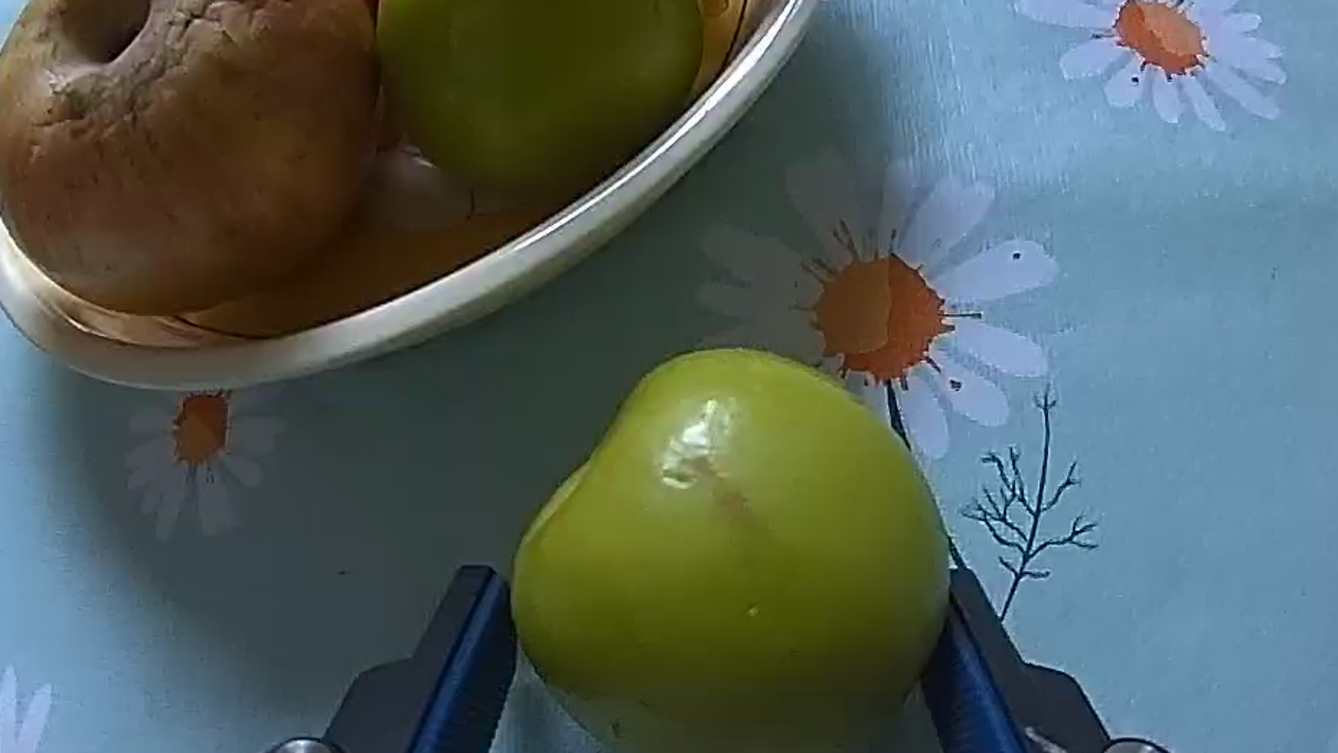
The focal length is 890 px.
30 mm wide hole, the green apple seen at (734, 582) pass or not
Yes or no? No.
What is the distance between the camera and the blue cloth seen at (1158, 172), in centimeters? 15.3 cm.
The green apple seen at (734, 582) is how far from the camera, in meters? 0.085 m.
